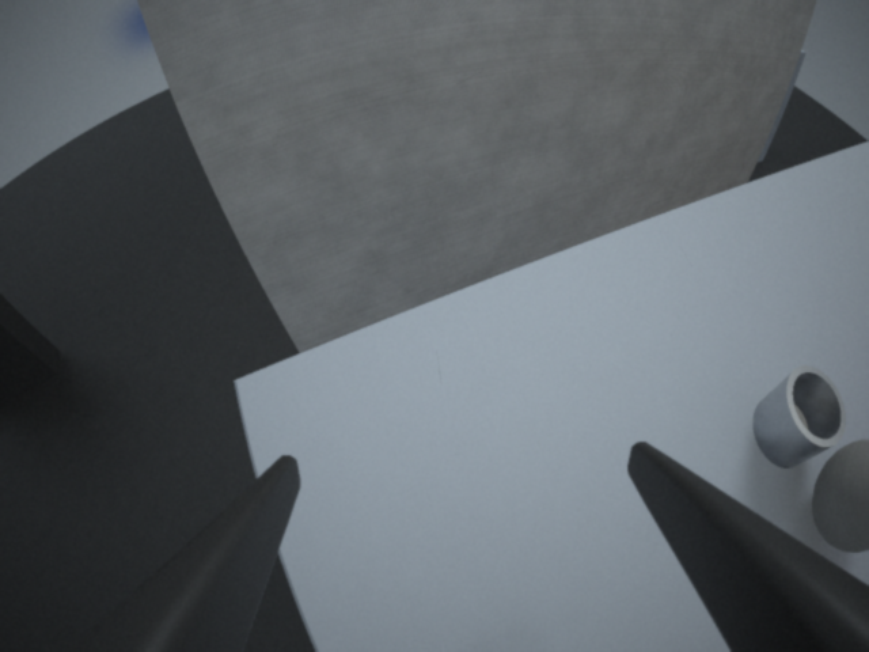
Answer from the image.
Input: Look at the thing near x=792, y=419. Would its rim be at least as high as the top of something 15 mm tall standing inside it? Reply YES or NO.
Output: YES
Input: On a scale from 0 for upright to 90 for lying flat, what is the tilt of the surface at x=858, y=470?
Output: About 37°
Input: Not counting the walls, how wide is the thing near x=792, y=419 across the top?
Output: About 35 mm
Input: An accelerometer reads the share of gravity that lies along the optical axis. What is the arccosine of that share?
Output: About 35°
